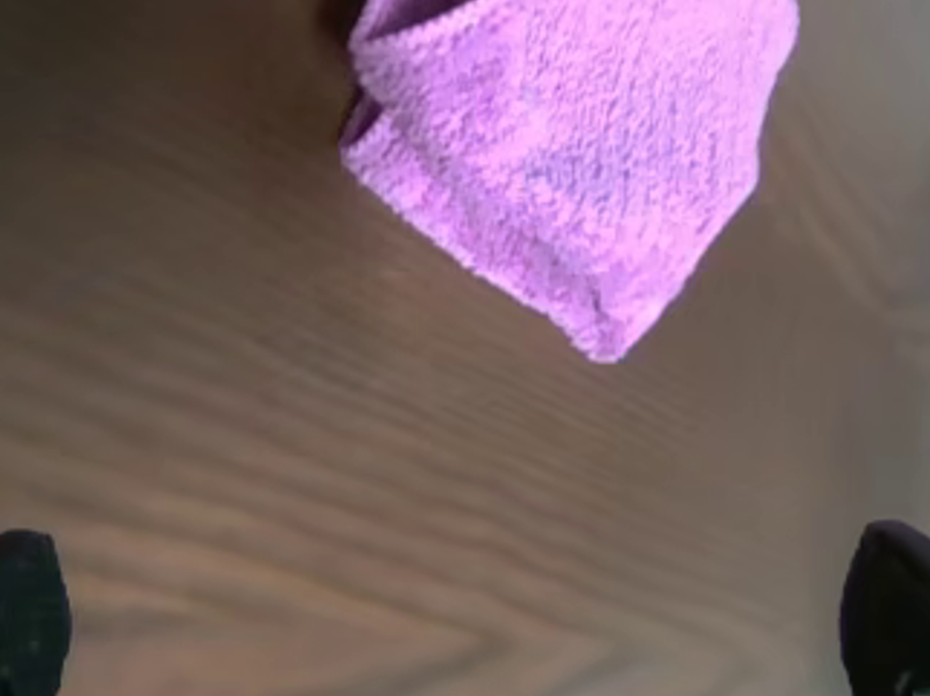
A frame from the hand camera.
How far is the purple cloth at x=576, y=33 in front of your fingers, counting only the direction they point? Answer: 15.4cm
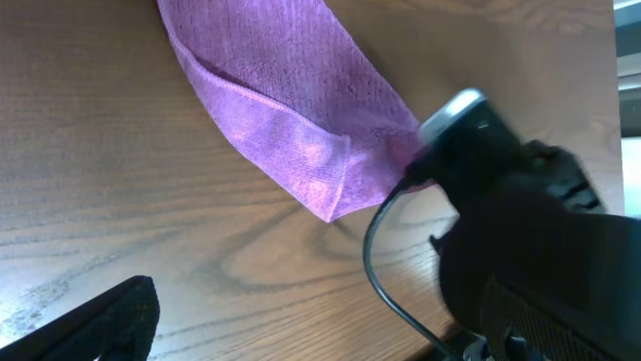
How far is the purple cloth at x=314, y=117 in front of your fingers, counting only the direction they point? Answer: 21.8cm
